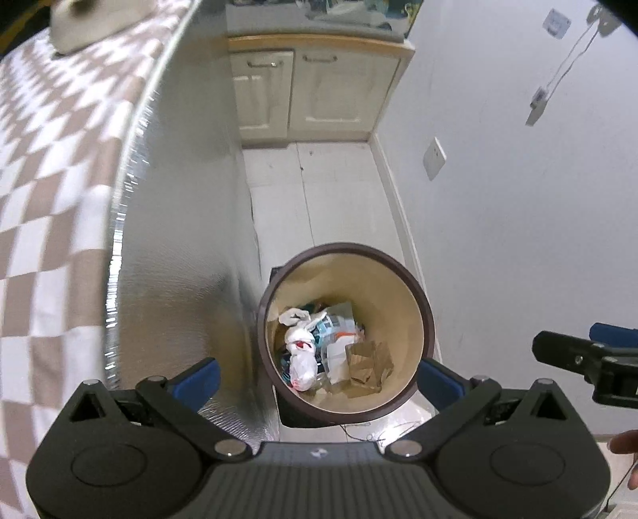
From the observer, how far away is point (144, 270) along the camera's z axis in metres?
0.165

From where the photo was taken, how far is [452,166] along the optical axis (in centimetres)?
67.8

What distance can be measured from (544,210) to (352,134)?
87.7 cm

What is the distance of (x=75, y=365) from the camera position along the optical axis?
0.105 metres

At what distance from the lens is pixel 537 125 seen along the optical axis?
0.378m

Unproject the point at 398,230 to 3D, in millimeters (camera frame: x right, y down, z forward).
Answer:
(289, -219, 1032)

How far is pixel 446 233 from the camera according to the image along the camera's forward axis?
76.5cm

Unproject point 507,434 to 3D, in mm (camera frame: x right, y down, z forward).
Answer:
(47, 35, 57)

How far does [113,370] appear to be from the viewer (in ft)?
0.382

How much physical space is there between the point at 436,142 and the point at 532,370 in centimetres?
63.8

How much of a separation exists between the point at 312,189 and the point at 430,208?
443mm

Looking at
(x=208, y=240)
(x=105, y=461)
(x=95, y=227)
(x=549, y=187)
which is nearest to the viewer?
(x=105, y=461)

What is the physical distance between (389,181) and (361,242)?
0.271 m

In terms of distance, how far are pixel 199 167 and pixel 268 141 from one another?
85.2cm

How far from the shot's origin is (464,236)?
0.689 m

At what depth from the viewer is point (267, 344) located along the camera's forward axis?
1.209 feet

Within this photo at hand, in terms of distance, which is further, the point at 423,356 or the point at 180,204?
the point at 423,356

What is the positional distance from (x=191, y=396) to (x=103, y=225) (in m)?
0.104

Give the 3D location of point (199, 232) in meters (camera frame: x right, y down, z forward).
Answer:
(-0.131, -0.064, 0.304)

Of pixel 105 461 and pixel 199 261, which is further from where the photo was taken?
pixel 199 261

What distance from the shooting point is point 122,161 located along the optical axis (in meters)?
0.145

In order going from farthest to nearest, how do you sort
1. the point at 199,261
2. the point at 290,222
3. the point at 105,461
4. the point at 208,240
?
the point at 290,222, the point at 208,240, the point at 199,261, the point at 105,461

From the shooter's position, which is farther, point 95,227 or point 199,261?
point 199,261
